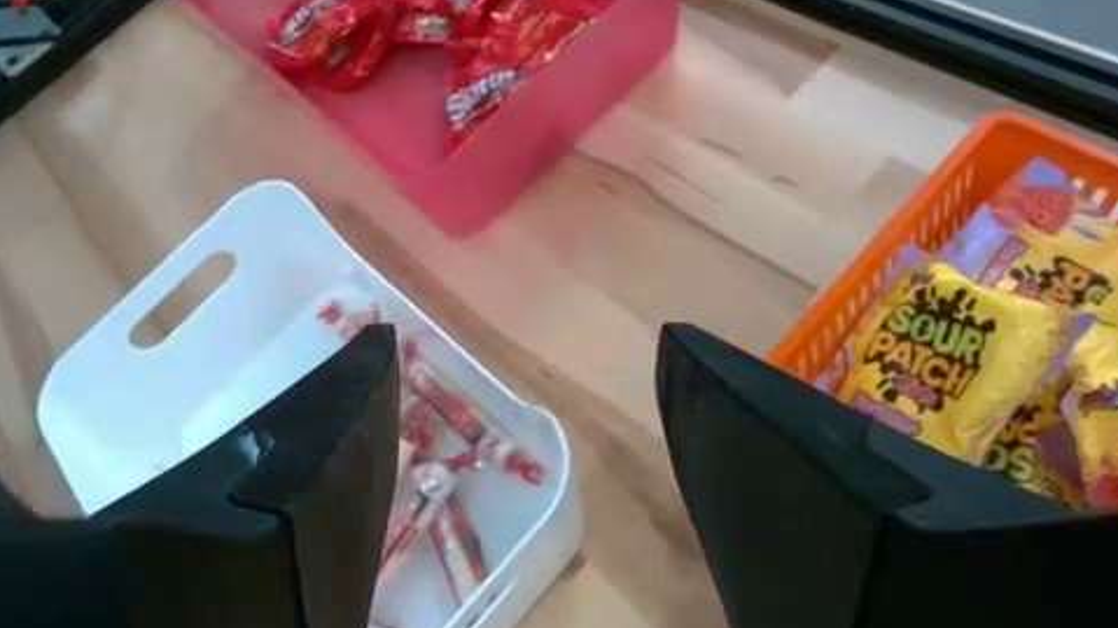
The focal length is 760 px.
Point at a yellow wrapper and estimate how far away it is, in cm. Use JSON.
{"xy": [960, 344], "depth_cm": 22.9}
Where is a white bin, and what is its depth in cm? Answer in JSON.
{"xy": [136, 402], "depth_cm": 34.0}
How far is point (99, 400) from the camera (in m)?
0.324
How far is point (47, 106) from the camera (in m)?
0.562
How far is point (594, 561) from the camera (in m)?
0.285
